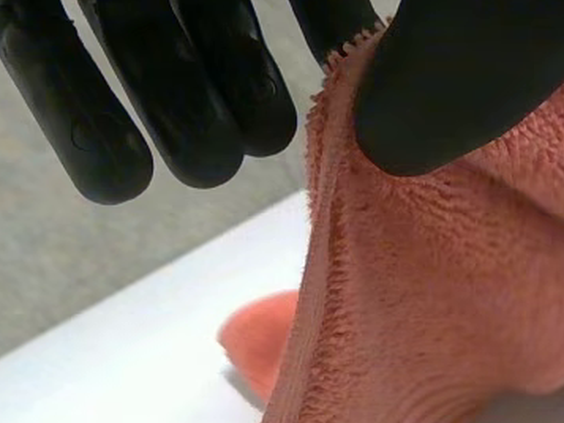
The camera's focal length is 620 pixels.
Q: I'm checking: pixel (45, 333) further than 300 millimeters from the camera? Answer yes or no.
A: Yes.
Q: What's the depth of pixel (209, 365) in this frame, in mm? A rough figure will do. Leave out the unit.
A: 458
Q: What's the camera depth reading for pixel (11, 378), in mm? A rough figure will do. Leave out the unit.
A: 585
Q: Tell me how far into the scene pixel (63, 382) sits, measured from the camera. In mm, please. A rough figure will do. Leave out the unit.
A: 530
